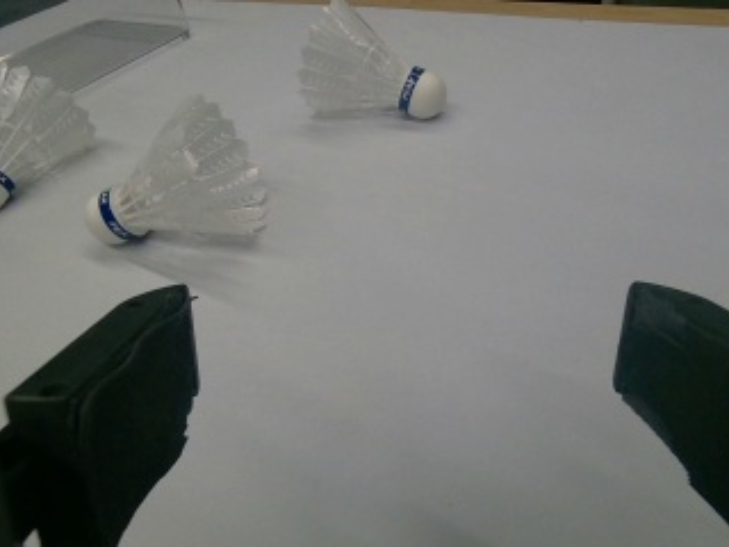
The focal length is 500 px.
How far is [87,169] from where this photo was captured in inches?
11.67

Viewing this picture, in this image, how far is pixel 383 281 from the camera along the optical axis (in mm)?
202

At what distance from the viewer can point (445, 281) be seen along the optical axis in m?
0.198

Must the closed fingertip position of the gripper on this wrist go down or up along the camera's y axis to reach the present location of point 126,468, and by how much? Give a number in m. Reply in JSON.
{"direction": "down", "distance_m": 0.020}

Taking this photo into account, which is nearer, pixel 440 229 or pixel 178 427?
pixel 178 427

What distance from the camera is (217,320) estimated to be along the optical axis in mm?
197

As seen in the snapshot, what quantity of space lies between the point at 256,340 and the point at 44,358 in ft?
0.276

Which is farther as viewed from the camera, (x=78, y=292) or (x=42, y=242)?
(x=42, y=242)

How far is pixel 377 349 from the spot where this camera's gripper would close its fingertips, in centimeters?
6.8

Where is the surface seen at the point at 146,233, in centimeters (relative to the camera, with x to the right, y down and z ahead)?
(-10.7, -2.0, 24.3)

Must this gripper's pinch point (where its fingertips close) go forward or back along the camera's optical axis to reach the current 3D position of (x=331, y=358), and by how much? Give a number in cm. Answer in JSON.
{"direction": "forward", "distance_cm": 6.5}

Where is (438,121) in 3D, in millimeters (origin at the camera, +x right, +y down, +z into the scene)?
(43, -89, 290)

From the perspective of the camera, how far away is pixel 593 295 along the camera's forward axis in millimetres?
185

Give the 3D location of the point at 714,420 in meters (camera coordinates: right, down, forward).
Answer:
(0.046, 0.019, 0.065)

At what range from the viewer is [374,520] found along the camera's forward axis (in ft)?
0.446

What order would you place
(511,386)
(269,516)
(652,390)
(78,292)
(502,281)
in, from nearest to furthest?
(652,390), (269,516), (511,386), (502,281), (78,292)

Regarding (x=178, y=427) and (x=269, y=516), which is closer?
(x=178, y=427)

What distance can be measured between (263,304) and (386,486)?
0.089 metres

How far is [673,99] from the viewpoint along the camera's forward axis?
0.281 meters

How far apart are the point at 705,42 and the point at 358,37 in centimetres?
23.9

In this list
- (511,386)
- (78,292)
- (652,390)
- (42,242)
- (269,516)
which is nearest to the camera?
(652,390)

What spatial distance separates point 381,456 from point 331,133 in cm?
20.2

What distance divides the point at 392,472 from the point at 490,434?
0.032m

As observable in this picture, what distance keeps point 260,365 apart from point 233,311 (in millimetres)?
32

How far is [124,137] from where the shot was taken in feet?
1.055

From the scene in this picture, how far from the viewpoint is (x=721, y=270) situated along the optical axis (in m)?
0.186

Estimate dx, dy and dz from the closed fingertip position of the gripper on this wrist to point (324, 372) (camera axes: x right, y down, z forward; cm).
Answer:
(-2.3, 2.8, 6.1)
